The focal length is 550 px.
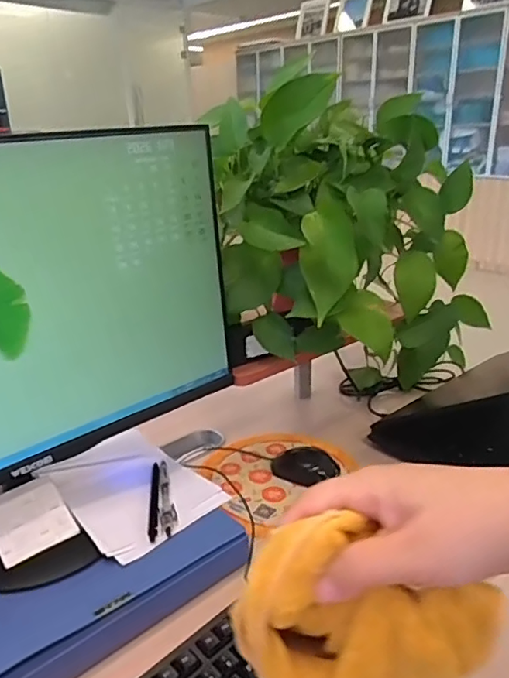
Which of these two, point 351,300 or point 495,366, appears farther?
point 495,366

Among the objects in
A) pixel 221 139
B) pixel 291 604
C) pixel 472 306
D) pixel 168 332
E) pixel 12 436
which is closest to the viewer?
pixel 291 604

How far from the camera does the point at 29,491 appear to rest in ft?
1.94

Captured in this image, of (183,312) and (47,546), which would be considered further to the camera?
(183,312)

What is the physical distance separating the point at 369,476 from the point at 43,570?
388mm

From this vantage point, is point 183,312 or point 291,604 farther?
point 183,312

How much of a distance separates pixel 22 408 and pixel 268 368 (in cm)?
31.4

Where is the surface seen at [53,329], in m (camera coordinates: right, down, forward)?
(-0.198, -0.009, 0.547)

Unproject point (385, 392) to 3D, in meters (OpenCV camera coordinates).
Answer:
(0.224, 0.092, 0.941)

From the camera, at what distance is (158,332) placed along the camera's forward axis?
0.64 meters

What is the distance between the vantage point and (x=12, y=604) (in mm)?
500

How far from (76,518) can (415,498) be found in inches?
16.61

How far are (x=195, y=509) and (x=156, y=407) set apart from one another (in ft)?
0.43

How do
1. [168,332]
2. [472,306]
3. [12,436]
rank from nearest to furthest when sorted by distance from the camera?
[12,436]
[168,332]
[472,306]

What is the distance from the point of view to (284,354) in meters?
0.72

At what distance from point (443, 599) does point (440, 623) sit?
13 millimetres

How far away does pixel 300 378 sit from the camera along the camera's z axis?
3.068 ft

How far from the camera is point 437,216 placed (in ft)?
2.37

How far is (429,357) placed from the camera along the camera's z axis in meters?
0.86

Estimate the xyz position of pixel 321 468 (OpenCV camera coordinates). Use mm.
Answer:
(90, 173, 733)

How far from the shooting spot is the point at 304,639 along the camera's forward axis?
0.34 meters

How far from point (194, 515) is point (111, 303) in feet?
0.82

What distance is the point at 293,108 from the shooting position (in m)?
0.69
